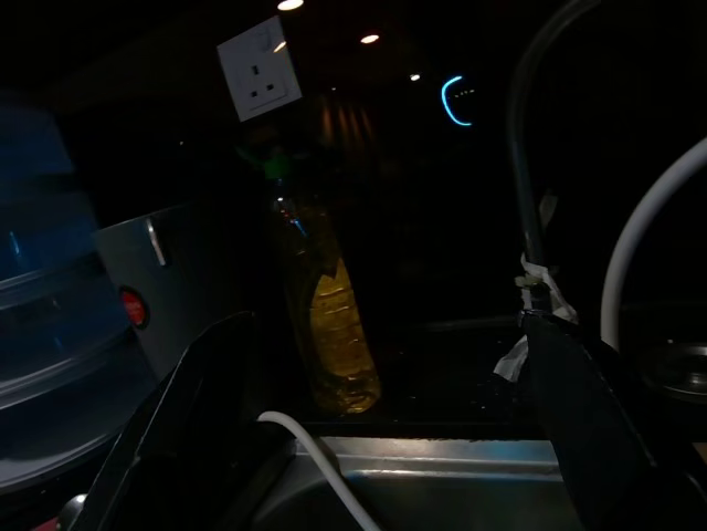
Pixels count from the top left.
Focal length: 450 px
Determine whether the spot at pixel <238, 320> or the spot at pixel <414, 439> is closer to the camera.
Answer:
the spot at pixel <238, 320>
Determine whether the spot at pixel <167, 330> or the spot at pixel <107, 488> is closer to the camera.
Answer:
the spot at pixel <107, 488>
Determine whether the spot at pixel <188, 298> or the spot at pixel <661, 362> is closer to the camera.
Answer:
the spot at pixel <661, 362>
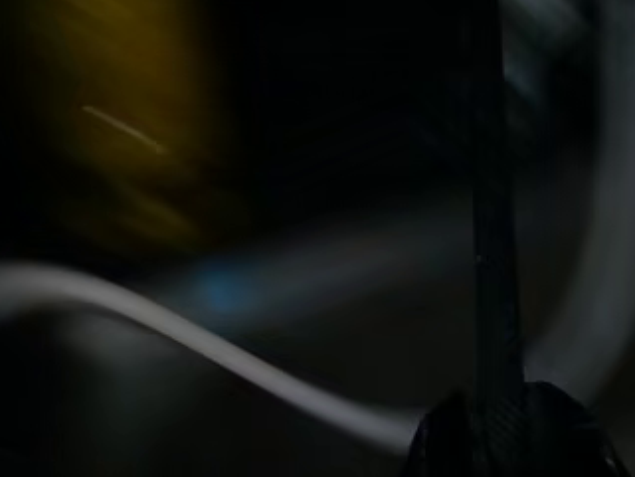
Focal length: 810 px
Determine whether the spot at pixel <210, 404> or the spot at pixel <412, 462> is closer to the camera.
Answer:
the spot at pixel <412, 462>
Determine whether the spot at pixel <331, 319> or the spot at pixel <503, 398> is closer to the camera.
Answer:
the spot at pixel <503, 398>
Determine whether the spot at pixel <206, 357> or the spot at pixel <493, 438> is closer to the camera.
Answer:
the spot at pixel <493, 438>
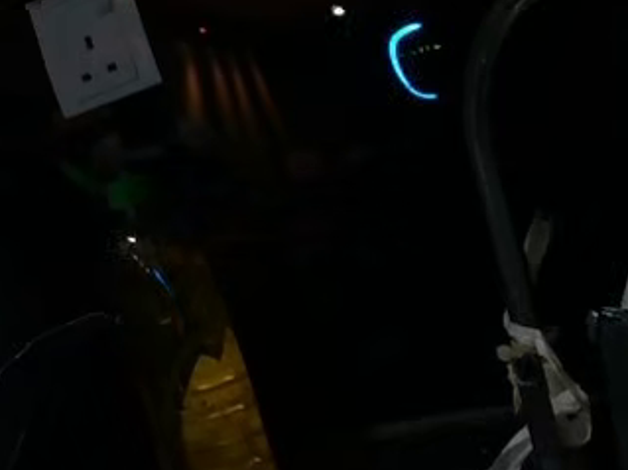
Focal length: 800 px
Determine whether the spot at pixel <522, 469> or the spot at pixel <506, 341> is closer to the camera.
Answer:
the spot at pixel <522, 469>
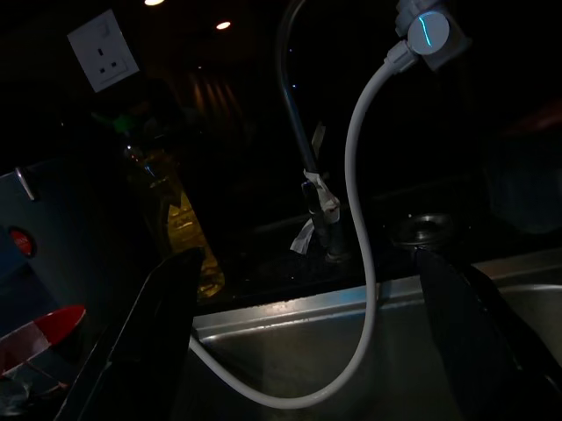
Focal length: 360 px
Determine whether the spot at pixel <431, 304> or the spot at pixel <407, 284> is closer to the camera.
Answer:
the spot at pixel <431, 304>
